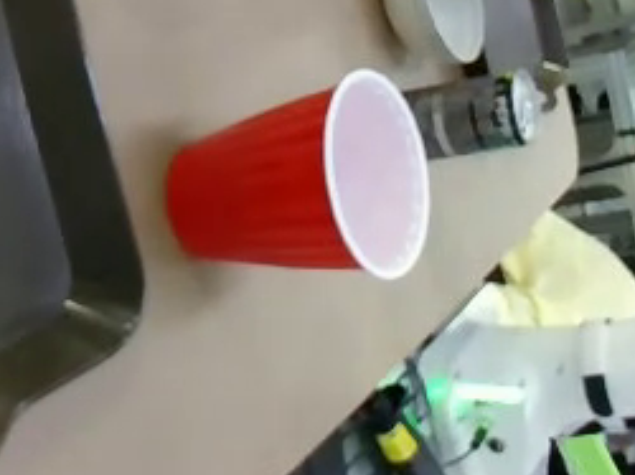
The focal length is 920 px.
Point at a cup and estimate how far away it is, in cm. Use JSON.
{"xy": [311, 184], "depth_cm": 39.1}
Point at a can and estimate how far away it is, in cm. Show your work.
Pixel: (481, 113)
Opposite edges: (469, 80), (480, 150)
Apparent size = sqrt((480 - 469)^2 + (150 - 80)^2) = 71 px
Actual size ≈ 4.7 cm
Distance from the camera = focal length * actual size / apparent size = 920 * 4.7 / 71 = 60.9 cm
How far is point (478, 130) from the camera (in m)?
0.59
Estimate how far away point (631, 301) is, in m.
2.02
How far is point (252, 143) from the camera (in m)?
0.43
